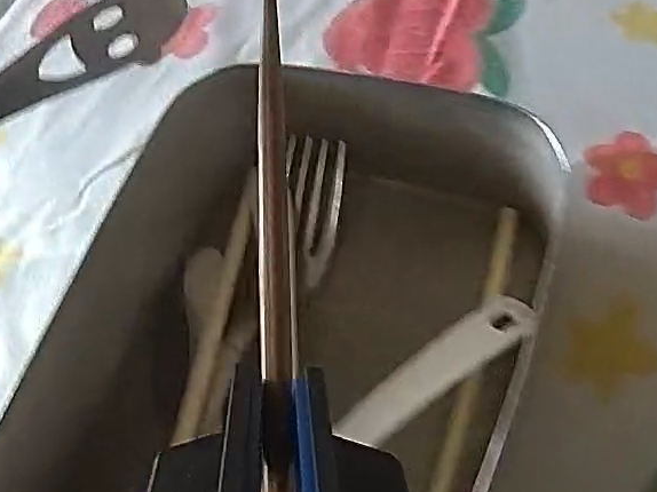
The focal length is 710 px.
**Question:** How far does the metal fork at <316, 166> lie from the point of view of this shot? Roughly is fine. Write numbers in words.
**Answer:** two hundred forty millimetres

